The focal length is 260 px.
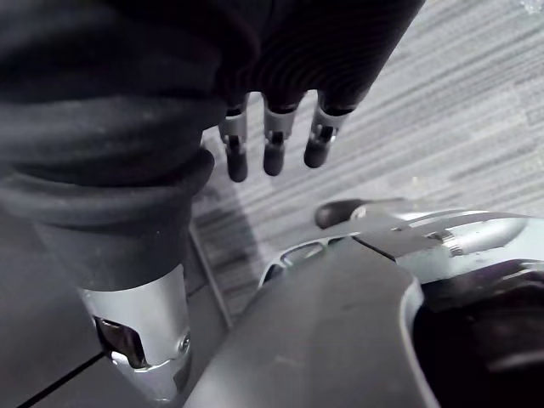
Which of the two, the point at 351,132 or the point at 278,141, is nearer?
the point at 278,141

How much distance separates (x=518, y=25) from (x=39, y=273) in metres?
0.73

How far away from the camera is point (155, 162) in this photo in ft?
0.17

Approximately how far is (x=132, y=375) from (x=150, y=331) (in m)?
0.02

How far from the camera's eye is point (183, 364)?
8.7 centimetres

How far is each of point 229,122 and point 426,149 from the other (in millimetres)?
488

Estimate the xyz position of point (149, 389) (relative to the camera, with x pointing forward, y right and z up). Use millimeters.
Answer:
(81, -36, -56)

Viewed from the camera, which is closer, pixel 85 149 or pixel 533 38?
pixel 85 149

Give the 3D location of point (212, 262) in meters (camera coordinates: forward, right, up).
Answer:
(0.653, -0.132, -0.124)

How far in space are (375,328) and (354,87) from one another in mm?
77

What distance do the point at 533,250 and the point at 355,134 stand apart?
438mm

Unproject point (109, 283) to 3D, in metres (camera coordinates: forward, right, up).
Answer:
(0.063, -0.038, -0.017)

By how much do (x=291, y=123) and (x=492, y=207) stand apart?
1.677 feet

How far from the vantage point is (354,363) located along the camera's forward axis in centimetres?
6.6

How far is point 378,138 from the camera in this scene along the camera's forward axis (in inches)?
19.73

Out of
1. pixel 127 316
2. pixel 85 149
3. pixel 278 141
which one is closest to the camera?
pixel 85 149

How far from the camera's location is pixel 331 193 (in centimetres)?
54.1

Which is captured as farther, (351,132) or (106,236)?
(351,132)

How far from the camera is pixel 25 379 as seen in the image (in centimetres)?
17.2

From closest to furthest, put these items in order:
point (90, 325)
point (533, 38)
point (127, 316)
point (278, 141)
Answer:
1. point (127, 316)
2. point (278, 141)
3. point (90, 325)
4. point (533, 38)

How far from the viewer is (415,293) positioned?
0.08m

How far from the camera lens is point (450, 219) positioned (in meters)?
0.13

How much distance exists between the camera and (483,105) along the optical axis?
0.44 meters
